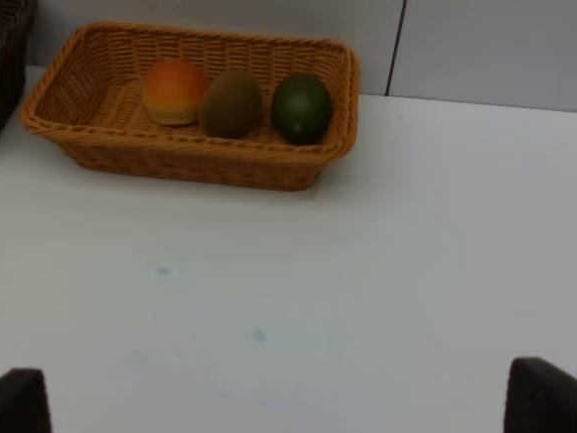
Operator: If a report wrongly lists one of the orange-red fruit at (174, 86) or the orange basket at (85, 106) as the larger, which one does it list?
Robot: The orange-red fruit.
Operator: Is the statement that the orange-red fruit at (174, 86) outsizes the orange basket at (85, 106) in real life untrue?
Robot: Yes.
